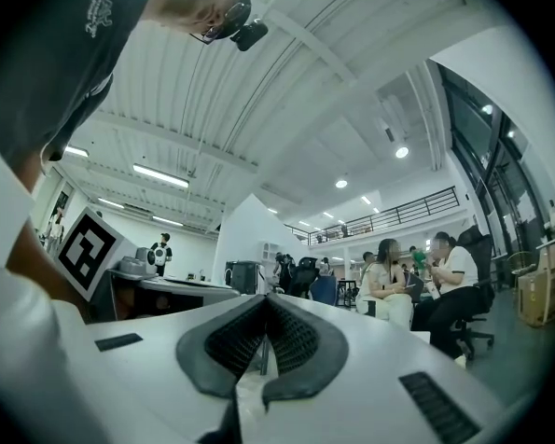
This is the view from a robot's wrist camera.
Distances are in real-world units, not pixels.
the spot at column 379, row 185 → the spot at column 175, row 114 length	6.9 m.
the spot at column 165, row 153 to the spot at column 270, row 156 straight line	2.0 m.
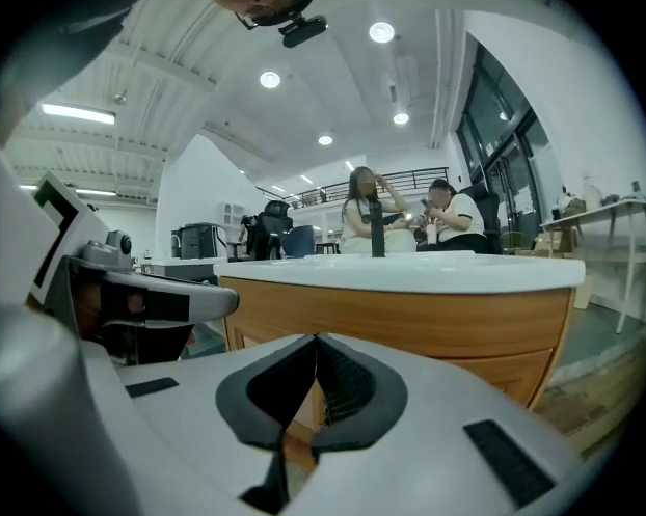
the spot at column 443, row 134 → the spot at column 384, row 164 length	2.4 m.
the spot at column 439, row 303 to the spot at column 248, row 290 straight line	0.3 m.
